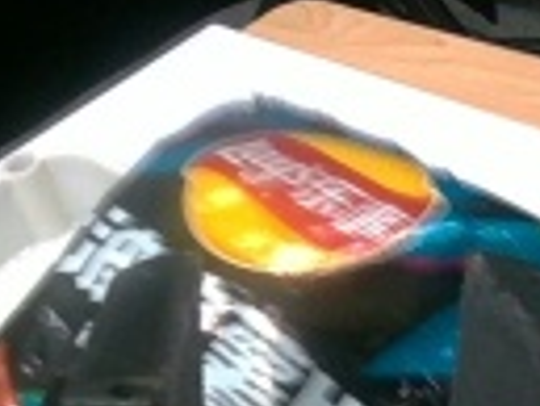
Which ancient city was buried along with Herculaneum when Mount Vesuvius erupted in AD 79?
The Roman city of Pompeii was buried in that eruption.
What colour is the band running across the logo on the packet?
The band across the logo is red.
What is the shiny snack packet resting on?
The shiny snack packet is resting on a white surface.
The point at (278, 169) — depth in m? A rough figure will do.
About 0.22 m
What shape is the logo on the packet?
The logo is roughly round, like a slightly stretched circle.
